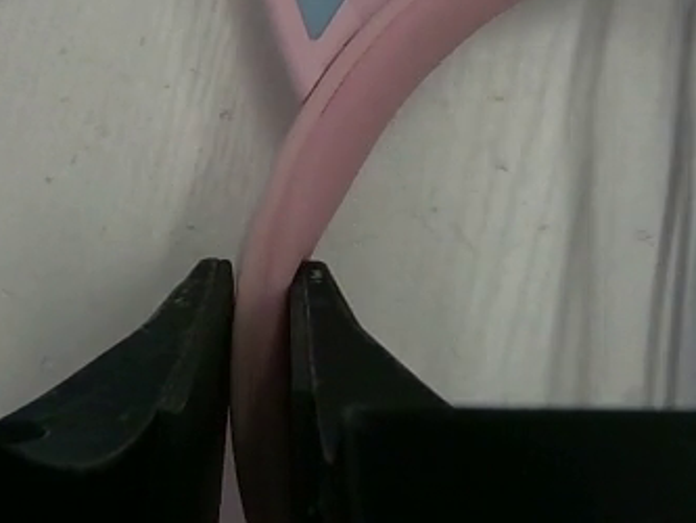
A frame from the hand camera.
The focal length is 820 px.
Need depth of pixel x=364, y=34 from the camera. Measure in cm. Say it as you would aloud.
thirteen centimetres
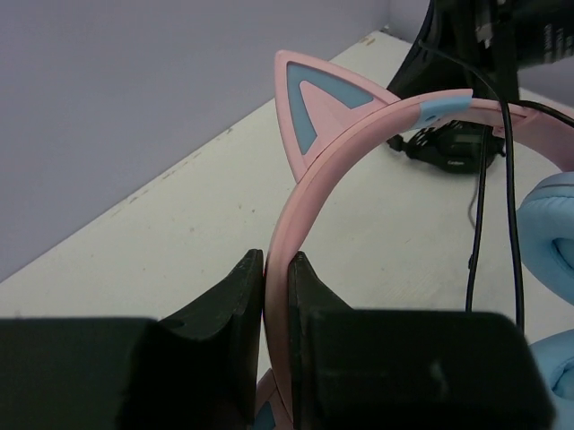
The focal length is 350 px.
Need depth of pixel x=450, y=128 from the camera. Measure in cm. Say it as you would aloud.
fifty-five centimetres
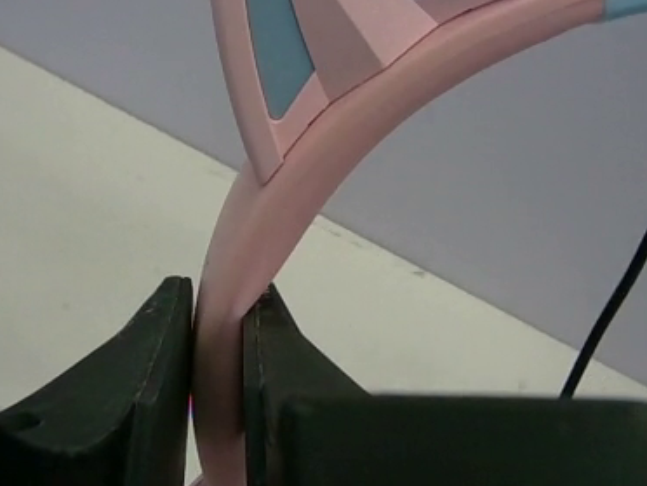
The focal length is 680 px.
Need depth of pixel x=303, y=302 from the camera. Measure in cm. Say it as you would aloud.
seventy-four centimetres
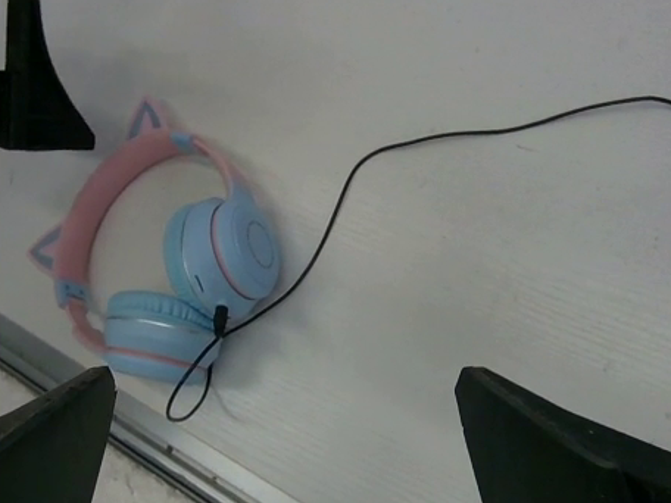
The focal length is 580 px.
Need depth of pixel x=311, y=496 from the camera. Measure in cm. Say it as you would aloud.
thirty-seven centimetres
